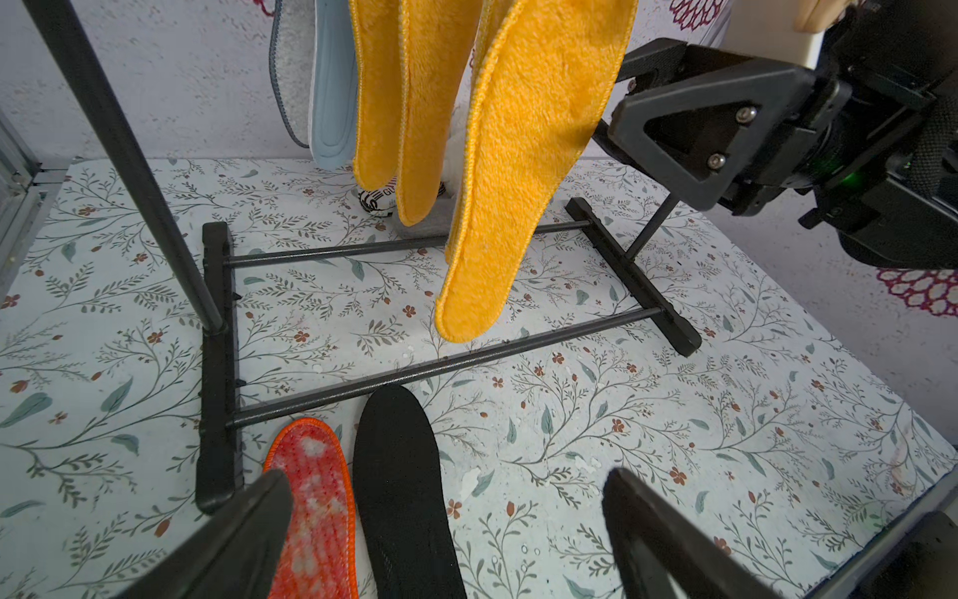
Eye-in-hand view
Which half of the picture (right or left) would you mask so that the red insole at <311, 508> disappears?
Left.

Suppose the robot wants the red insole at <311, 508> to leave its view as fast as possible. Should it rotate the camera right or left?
Right.

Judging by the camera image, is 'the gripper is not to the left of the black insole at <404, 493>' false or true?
True.

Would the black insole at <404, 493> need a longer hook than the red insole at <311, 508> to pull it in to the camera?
Yes.

